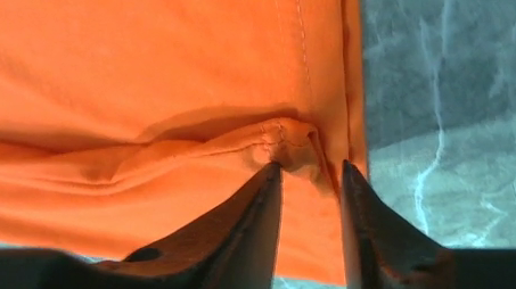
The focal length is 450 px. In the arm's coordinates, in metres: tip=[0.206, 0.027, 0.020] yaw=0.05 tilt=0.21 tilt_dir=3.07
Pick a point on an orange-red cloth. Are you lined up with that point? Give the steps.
Orange-red cloth: at (155, 6)
Spot straight below the gripper: (313, 161)
Gap right in the image ≈ -0.043 m
Gap up in the image ≈ 0.053 m
Image right, in the arm's axes = (cos(yaw), sin(yaw)) = (cos(0.05), sin(0.05)) = (0.999, 0.050)
Image up, in the arm's axes = (-sin(yaw), cos(yaw)) = (-0.050, 0.999)
Move = gap right · image right + gap up · image up = -0.043 · (0.999, 0.050) + 0.053 · (-0.050, 0.999) = (-0.046, 0.051) m
New position = tip + move = (0.206, 0.027) + (-0.046, 0.051) = (0.160, 0.078) m
Distance to move = √((-0.046)² + 0.051²) = 0.069 m
Lined up (within 0.02 m)? 0.069 ≥ 0.02, so no
